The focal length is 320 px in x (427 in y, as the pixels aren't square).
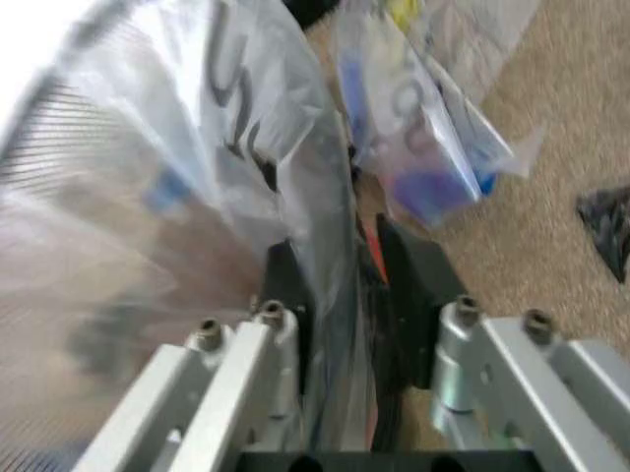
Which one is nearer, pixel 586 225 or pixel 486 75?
pixel 586 225

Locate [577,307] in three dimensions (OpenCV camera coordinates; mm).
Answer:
(220, 43, 263)

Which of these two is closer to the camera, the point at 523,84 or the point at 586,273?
the point at 586,273

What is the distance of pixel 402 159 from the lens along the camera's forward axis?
29.7cm

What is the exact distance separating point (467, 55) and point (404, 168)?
118 mm

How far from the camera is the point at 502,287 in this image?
29.0 cm

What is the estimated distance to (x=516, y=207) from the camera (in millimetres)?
296

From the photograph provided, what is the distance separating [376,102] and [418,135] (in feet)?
0.150

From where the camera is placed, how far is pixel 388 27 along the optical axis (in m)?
0.297

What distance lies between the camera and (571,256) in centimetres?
27.1

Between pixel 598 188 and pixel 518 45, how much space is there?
0.126 metres

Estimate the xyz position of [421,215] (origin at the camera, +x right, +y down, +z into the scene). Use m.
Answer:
(0.108, -0.016, 0.316)

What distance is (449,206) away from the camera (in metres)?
0.298

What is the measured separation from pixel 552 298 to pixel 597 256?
0.042 metres

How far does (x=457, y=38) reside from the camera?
1.069 ft

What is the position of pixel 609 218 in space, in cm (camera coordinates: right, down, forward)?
(24.7, -1.2, 26.3)

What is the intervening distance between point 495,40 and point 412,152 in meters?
0.133

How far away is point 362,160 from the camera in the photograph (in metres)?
0.316

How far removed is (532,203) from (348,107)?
191 millimetres

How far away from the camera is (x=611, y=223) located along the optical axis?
0.859 ft
